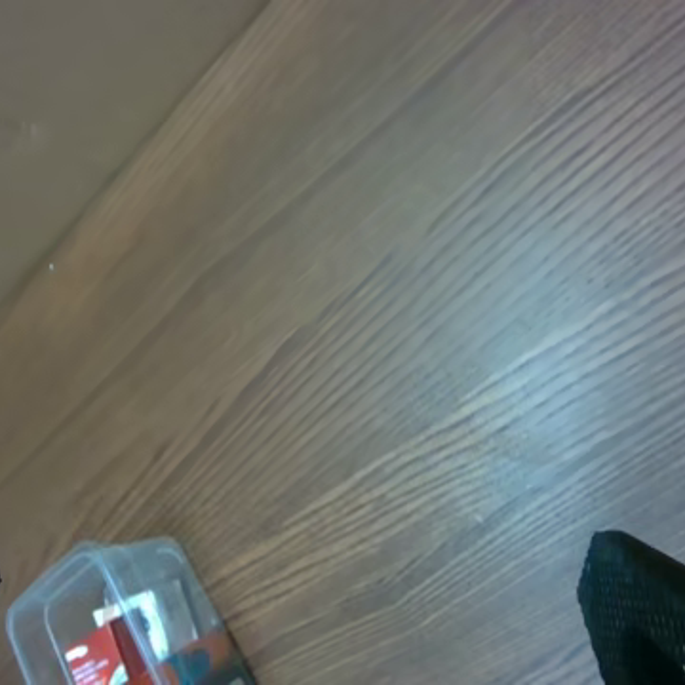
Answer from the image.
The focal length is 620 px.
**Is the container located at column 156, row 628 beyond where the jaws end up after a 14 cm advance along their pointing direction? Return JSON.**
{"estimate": true}

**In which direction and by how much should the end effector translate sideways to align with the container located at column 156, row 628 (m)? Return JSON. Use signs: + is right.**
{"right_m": -0.095}

